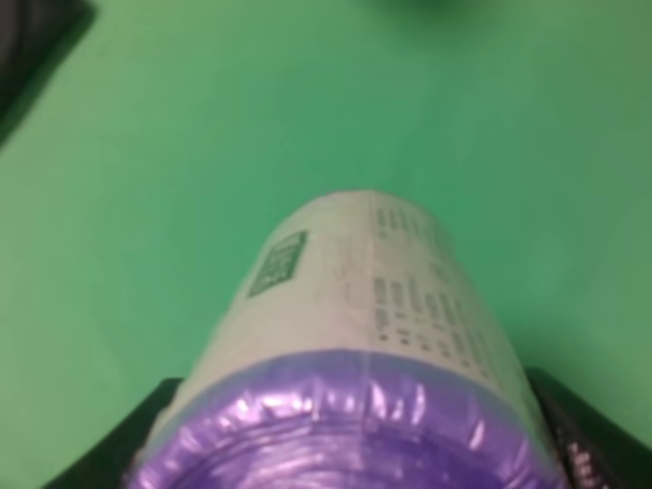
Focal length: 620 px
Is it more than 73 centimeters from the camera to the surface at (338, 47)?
no

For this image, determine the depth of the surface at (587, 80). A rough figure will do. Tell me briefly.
Around 34 centimeters.

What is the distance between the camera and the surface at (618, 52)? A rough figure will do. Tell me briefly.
The surface at (618, 52) sits about 33 centimeters away.

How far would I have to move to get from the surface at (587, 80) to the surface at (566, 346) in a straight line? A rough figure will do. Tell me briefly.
Estimated: 14 centimeters.

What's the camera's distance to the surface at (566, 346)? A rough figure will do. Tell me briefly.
The depth is 35 centimeters.

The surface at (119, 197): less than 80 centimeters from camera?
yes

